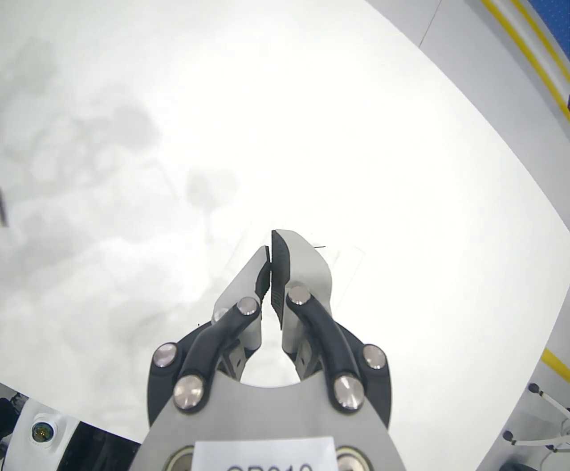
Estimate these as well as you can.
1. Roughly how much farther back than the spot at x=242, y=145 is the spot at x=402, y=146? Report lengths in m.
Roughly 0.047 m farther from the camera.
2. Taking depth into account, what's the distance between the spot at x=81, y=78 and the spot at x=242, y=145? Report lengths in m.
roughly 0.163 m
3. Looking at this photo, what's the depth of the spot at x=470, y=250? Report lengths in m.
It's 0.315 m away.
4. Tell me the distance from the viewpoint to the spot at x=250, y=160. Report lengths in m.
It's roughly 0.230 m from the lens.
